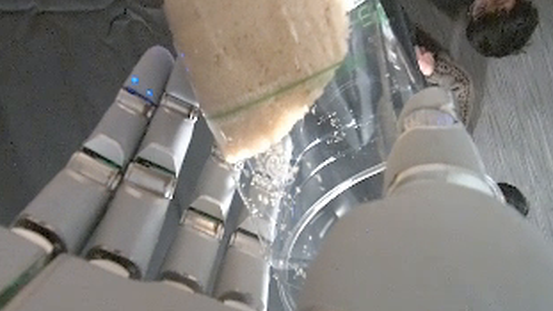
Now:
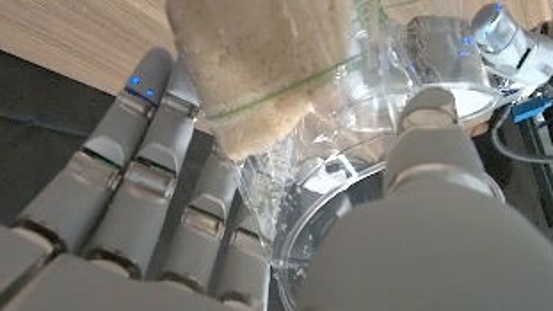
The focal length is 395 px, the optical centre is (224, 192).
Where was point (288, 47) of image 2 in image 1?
moved
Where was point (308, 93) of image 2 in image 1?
moved
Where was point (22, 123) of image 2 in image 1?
[26, 13]
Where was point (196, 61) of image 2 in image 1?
moved
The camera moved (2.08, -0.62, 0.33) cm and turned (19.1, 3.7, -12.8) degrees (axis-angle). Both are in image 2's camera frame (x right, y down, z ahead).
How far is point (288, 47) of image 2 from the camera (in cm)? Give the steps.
Match in image 1: it moved, so can't triangulate
Depth by eye ≈ 10.0 cm
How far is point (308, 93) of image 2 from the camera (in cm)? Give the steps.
Match in image 1: it moved, so can't triangulate
Depth by eye ≈ 10.2 cm
